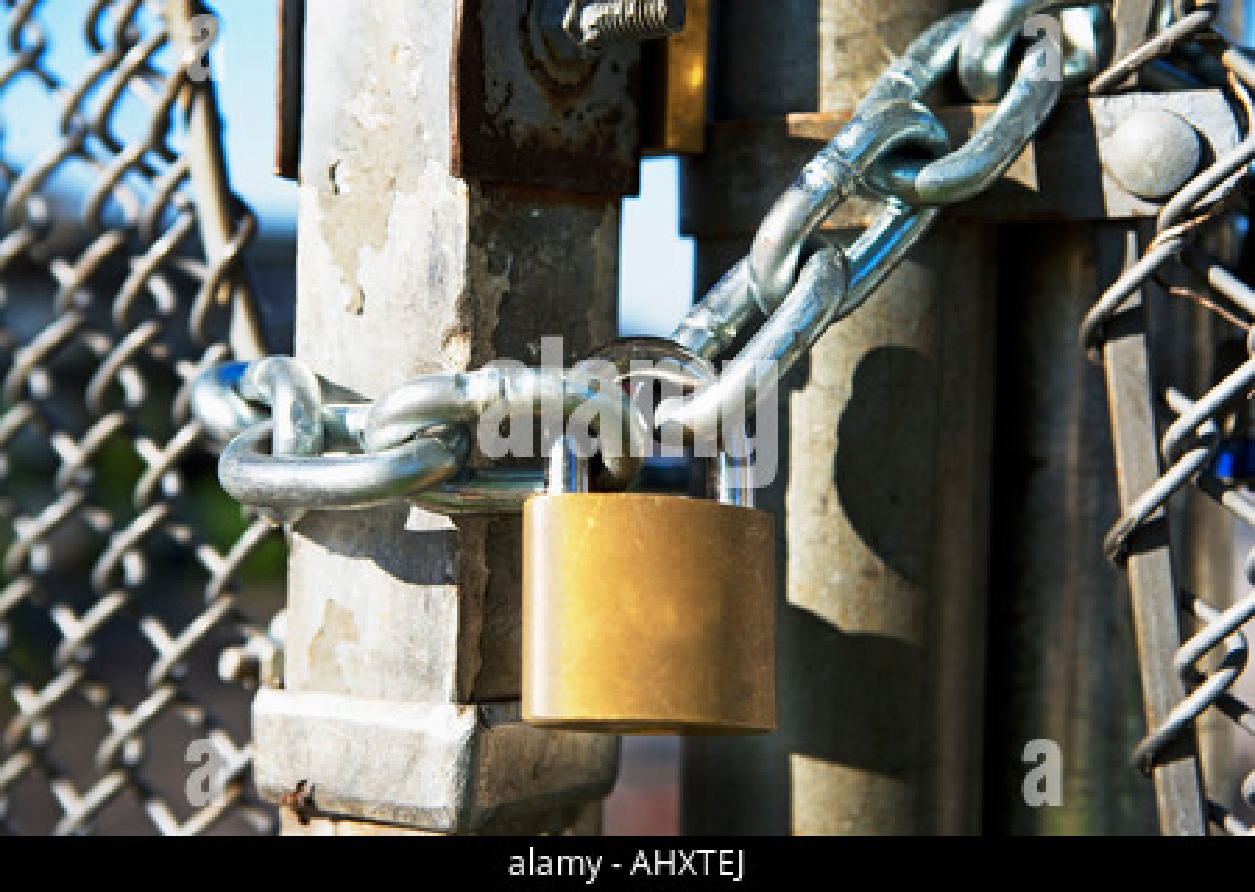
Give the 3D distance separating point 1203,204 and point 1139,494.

6.6 cm or so.

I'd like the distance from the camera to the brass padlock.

46.3 cm or so.

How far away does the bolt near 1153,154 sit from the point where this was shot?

I'd estimate 51.1 cm.

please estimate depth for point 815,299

It's about 48.0 cm away.

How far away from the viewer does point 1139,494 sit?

About 52.4 cm from the camera.

